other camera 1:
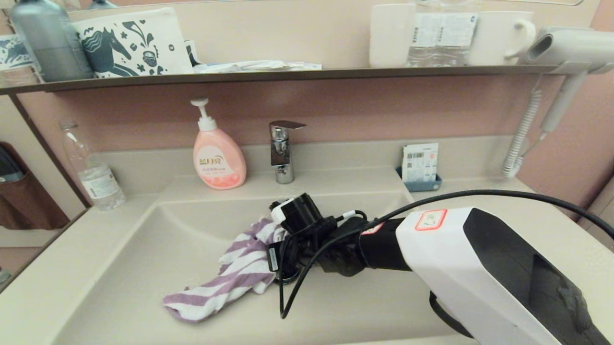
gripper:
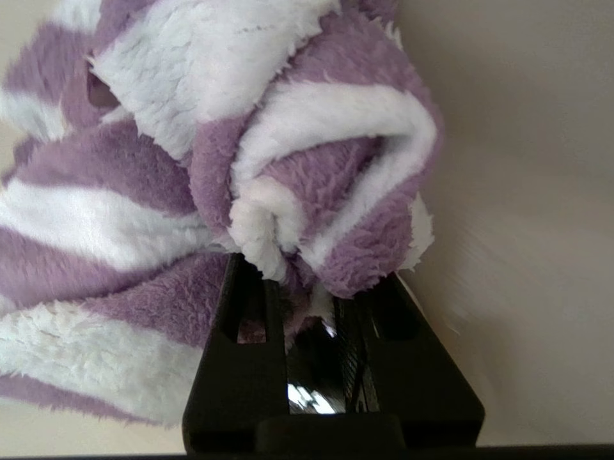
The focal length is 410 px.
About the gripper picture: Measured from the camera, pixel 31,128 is 15 cm away.
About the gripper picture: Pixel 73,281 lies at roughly 14 cm from the camera.
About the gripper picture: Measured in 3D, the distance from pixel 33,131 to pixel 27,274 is 5 cm.
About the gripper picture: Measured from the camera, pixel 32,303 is 14 cm away.
